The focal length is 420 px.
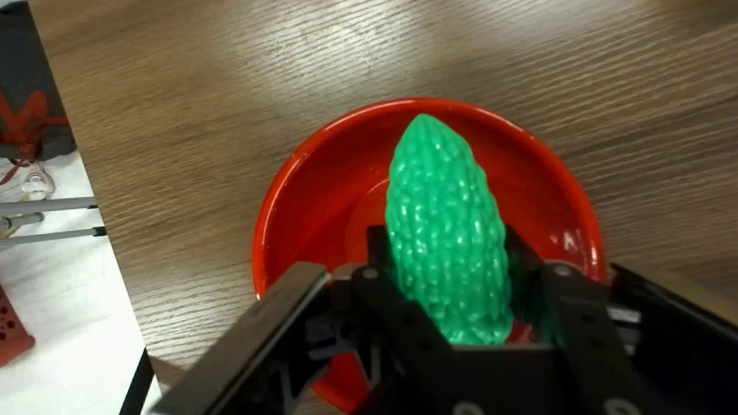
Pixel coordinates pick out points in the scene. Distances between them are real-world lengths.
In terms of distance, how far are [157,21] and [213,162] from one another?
92mm

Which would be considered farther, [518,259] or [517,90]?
[517,90]

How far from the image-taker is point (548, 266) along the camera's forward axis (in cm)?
13.3

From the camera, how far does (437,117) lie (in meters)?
0.20

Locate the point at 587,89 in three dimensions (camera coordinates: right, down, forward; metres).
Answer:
(0.113, -0.063, 0.220)

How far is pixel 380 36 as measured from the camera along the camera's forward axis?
0.24 meters

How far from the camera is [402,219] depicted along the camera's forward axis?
0.16 metres

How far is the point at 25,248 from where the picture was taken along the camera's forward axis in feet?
3.62

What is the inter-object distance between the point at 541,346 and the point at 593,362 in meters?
0.02

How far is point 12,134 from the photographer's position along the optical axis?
3.227 feet

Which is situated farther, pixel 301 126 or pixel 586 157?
pixel 301 126

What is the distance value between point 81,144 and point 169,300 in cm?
11.7

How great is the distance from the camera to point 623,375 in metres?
0.08

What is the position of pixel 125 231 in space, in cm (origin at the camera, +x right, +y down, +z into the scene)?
(-16.3, 1.5, 28.1)

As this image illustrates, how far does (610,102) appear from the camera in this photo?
219 millimetres

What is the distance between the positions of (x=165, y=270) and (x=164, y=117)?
9.9 centimetres

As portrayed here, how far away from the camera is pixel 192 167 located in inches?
10.50

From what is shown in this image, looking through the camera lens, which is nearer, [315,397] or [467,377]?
[467,377]

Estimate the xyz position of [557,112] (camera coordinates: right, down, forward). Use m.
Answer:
(0.099, -0.052, 0.224)

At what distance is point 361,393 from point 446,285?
0.10 m

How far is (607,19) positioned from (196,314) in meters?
0.30

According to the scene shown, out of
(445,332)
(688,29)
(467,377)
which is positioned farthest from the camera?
(688,29)

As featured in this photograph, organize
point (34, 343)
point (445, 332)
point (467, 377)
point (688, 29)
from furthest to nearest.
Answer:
1. point (34, 343)
2. point (688, 29)
3. point (445, 332)
4. point (467, 377)
